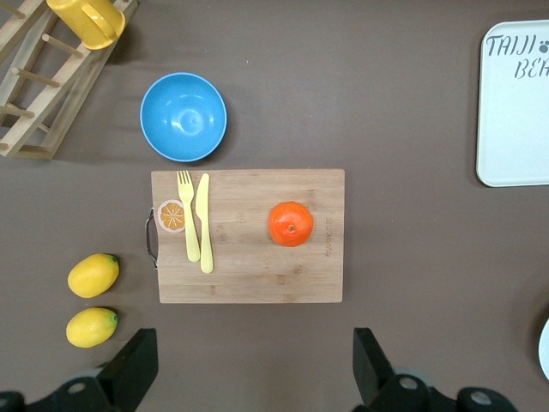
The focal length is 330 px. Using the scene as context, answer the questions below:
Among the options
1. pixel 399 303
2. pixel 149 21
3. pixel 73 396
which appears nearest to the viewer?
pixel 73 396

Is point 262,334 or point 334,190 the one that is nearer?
point 334,190

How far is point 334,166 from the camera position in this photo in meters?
0.571

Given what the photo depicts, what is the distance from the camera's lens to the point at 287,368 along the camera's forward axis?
0.623m

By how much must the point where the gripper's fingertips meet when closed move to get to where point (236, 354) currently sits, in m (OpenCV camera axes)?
(-0.066, 0.208, 0.456)

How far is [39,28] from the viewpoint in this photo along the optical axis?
1.702 feet

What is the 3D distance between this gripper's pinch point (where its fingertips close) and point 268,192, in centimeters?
41.1

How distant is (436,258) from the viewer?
0.593 metres

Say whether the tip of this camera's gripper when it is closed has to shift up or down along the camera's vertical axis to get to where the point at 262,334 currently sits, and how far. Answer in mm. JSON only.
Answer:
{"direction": "down", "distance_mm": 168}

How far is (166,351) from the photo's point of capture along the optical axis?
2.033ft

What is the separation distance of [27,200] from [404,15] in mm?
714

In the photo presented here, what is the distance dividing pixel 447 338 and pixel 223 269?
1.422 ft

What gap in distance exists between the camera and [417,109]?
55.6 centimetres

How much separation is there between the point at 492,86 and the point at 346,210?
317mm

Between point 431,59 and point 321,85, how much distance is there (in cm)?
18.7

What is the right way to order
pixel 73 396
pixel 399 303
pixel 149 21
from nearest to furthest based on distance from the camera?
pixel 73 396, pixel 149 21, pixel 399 303

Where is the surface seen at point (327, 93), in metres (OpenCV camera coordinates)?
(0.083, -0.193, 0.553)

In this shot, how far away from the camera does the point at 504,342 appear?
2.016 ft

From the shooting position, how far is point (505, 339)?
614 millimetres

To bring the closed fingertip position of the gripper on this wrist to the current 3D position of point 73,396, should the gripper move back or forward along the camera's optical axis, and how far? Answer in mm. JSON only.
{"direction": "back", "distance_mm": 65}

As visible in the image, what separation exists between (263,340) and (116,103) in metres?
0.492

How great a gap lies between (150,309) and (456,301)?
56.2cm

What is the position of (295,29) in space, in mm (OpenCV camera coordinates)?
(30, -293, 538)

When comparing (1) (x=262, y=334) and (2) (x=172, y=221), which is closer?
(2) (x=172, y=221)

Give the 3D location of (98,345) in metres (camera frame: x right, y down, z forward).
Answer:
(-0.336, 0.255, 0.618)

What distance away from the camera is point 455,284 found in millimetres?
600
